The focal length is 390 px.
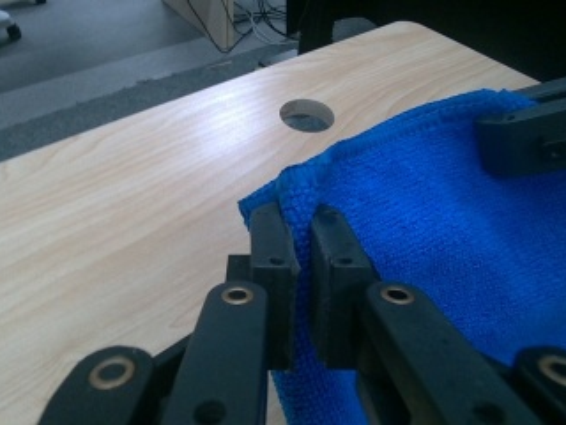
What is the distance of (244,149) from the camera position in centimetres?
31.1

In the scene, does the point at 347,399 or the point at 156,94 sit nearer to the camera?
the point at 347,399

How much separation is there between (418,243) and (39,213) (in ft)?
0.81

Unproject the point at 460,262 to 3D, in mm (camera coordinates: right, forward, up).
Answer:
(51, 116, -15)

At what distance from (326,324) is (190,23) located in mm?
1836

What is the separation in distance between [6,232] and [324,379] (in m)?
0.24

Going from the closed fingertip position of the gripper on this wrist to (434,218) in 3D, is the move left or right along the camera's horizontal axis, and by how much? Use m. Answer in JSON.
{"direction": "right", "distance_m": 0.044}

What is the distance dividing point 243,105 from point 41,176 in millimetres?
177

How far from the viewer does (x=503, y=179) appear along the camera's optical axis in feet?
0.43

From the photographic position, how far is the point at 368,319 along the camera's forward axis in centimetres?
6.9

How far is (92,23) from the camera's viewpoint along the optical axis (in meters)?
1.57

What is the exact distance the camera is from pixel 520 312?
0.12m

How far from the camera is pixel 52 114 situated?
1178mm

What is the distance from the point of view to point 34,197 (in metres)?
0.26

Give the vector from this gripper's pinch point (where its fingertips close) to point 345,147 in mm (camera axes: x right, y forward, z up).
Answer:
(18, 4, 27)

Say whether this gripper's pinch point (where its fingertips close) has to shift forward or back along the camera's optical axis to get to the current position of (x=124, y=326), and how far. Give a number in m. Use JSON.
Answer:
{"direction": "forward", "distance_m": 0.094}

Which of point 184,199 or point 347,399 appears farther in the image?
point 184,199

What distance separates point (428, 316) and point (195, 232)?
0.678ft

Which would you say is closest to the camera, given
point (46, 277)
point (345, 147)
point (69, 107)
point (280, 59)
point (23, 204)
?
point (345, 147)

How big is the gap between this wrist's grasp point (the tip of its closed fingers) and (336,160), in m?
0.03

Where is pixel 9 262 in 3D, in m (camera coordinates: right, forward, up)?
(-0.169, 0.223, -0.031)

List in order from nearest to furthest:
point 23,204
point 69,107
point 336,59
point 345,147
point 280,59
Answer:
point 345,147, point 23,204, point 336,59, point 69,107, point 280,59

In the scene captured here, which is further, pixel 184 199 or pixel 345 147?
pixel 184 199

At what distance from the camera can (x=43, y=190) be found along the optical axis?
0.26 meters

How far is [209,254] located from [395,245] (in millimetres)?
157

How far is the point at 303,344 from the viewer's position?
92 mm

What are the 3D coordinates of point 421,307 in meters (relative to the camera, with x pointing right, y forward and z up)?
(0.023, 0.066, -0.016)
